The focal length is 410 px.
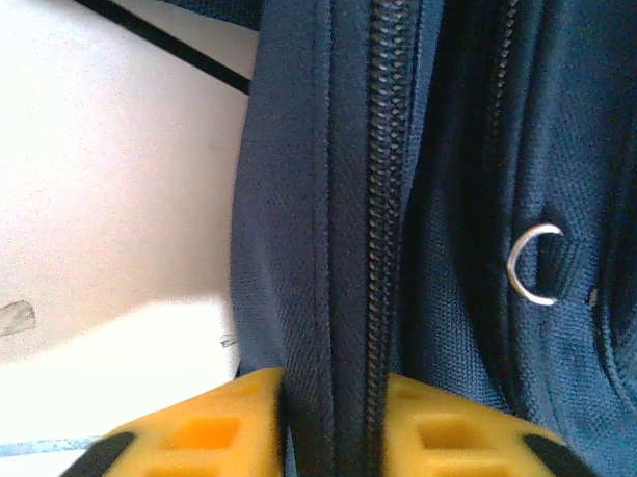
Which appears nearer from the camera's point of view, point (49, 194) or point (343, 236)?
point (343, 236)

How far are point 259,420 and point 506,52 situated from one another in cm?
8.4

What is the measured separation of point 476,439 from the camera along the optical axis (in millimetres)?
65

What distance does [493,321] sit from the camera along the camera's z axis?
0.094 metres

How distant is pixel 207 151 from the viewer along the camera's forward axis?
10.6 cm

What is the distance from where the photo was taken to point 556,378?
0.095m

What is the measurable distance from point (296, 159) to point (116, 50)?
53 millimetres

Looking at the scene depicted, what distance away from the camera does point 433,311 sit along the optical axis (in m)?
0.100

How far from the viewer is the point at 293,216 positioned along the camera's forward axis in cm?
7.0

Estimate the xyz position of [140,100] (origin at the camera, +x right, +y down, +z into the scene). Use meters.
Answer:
(-0.041, -0.032, 0.094)

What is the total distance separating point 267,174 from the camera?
7.5 cm

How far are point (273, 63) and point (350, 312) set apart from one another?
0.044 meters

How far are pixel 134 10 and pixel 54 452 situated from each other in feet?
0.344

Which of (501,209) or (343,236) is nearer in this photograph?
(343,236)

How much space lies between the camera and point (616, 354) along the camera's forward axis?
0.091 metres

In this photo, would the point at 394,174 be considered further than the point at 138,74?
No

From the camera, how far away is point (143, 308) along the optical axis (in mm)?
105

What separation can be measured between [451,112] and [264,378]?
71 mm

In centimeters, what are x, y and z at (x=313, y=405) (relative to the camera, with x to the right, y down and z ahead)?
(-0.1, 2.9, 7.1)

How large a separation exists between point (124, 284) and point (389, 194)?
0.237 feet

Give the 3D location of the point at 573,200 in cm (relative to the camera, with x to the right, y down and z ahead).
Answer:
(5.4, -0.8, 8.6)
